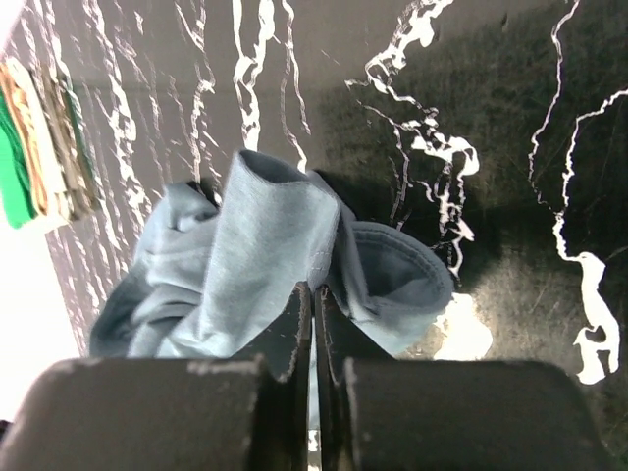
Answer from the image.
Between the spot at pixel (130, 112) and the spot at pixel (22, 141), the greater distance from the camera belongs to the spot at pixel (22, 141).
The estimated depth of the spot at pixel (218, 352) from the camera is 8.6 inches.
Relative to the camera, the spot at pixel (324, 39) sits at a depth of 7.6 inches.
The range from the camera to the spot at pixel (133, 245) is 17.3 inches.
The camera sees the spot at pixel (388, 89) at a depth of 6.9 inches.
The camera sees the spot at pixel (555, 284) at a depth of 5.8 inches.
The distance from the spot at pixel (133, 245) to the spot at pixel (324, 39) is 13.5 inches.
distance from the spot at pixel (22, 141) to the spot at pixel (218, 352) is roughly 21.0 inches
